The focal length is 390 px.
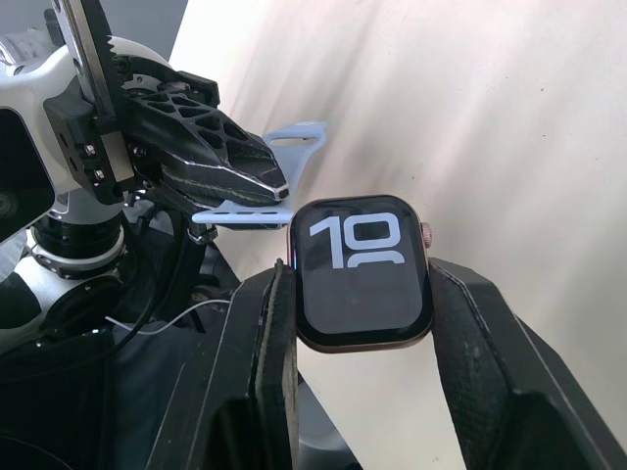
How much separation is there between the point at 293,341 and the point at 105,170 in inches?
4.35

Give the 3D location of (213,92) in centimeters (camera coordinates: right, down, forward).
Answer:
(-5.3, -7.5, 20.4)

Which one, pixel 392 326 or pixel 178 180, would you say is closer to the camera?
pixel 392 326

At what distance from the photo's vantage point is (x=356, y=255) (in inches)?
3.80

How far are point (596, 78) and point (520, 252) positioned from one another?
0.215 feet

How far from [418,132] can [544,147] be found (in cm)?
6.2

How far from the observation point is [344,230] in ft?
0.33

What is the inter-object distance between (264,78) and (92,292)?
237 mm

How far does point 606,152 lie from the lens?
127 millimetres

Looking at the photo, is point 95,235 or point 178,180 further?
point 95,235

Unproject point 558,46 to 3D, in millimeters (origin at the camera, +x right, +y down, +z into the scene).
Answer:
(94, -72, 146)

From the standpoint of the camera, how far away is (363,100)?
23.1cm

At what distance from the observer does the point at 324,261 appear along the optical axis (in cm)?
9.7

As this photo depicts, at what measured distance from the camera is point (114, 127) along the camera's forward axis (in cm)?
13.6

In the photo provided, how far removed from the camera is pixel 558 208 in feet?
0.44

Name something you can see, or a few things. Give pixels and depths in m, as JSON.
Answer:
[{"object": "pale blue strap", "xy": [256, 213], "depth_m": 0.118}]

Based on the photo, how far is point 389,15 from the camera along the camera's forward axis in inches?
8.99

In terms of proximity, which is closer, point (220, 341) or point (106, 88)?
point (220, 341)
